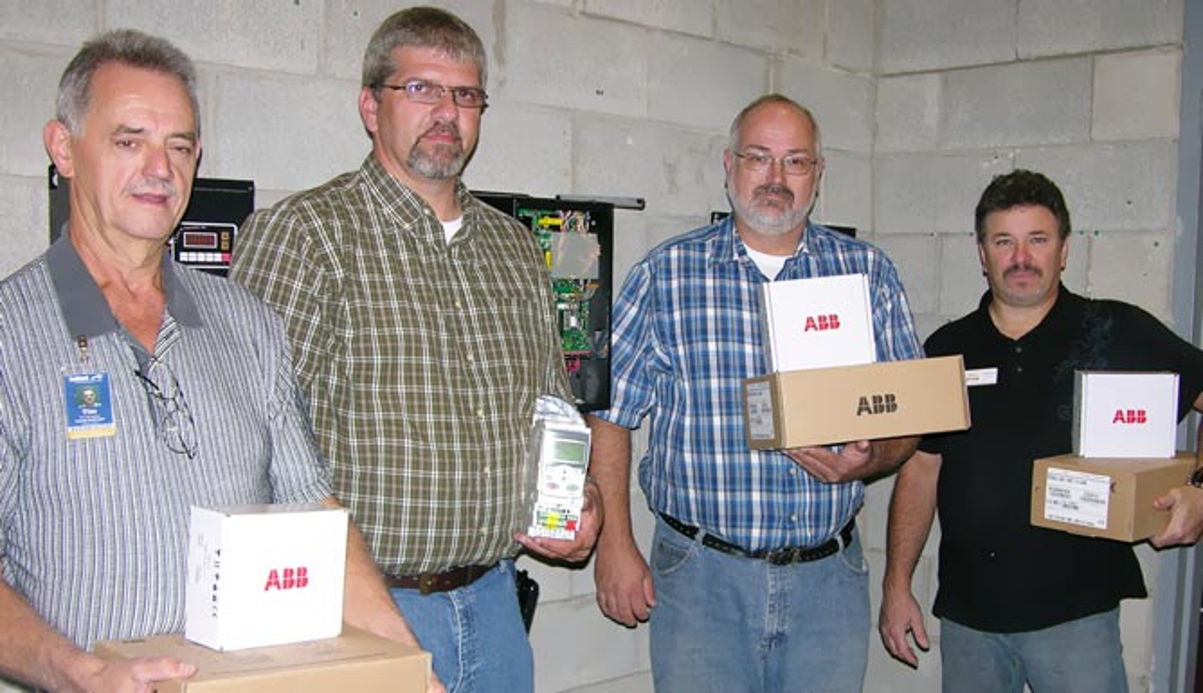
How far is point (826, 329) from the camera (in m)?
2.514
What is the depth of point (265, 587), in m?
1.484
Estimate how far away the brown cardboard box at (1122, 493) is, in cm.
277.3
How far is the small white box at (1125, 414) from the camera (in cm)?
284.4
